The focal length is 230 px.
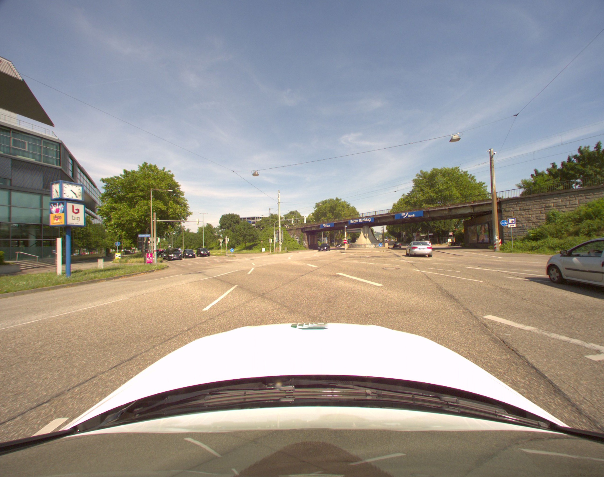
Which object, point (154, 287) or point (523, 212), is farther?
point (523, 212)

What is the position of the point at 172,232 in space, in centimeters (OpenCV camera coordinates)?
(-3824, -145, 6480)

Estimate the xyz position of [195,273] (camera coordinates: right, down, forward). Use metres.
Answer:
(-6.25, 2.00, 12.74)

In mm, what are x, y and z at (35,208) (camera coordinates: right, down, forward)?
(-34320, -3622, 28626)

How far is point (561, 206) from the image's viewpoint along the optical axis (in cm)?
2442

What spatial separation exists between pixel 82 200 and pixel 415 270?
18.3m

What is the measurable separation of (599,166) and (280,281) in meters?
50.9

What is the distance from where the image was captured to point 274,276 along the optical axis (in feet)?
30.9

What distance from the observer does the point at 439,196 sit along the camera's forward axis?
6291cm

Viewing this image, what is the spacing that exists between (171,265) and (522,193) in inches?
1618

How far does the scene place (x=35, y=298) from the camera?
25.5 feet

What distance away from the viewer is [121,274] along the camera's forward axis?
13879 mm

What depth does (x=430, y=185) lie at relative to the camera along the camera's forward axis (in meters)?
73.7

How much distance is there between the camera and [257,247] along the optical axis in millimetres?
62517

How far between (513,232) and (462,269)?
25492 millimetres

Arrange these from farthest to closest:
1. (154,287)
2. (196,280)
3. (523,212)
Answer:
(523,212) > (196,280) > (154,287)

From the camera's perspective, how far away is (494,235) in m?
25.5

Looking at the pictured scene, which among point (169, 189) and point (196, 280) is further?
point (169, 189)

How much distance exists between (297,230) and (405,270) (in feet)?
186

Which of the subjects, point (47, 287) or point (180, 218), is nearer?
point (47, 287)

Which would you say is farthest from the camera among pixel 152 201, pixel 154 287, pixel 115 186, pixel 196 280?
pixel 115 186

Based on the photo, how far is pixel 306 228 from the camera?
6385 centimetres

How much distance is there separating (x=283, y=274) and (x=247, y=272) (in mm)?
2336
